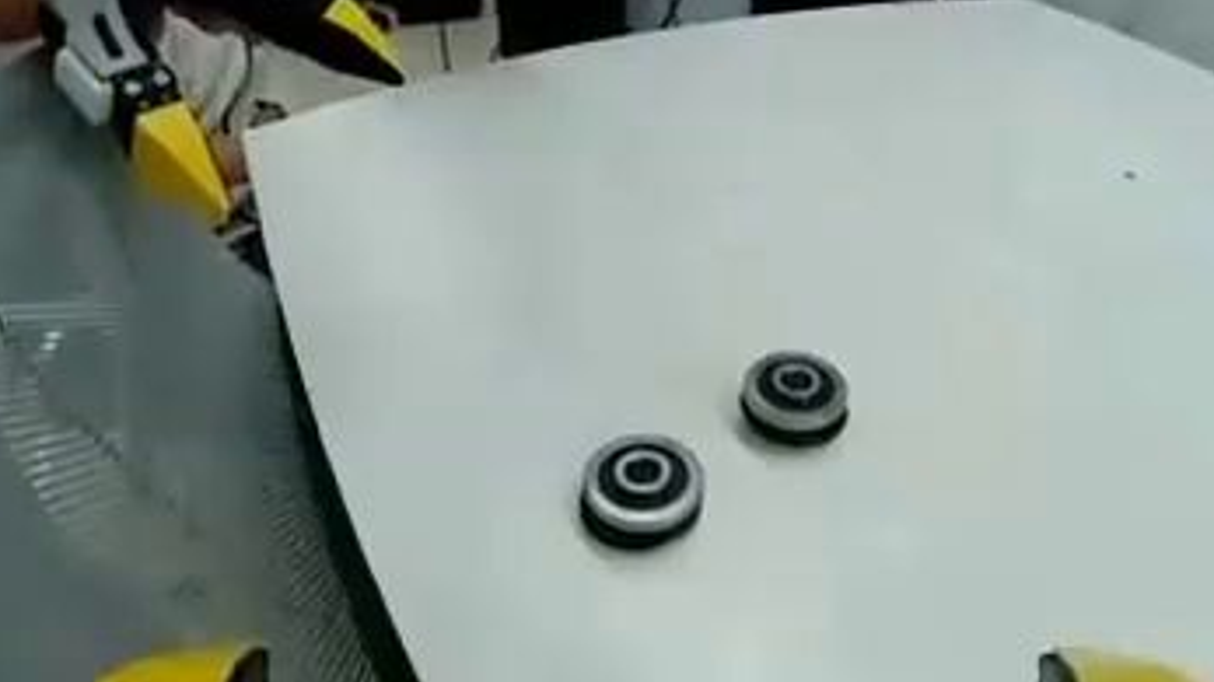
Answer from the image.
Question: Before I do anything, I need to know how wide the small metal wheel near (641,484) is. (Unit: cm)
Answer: 4.1 cm

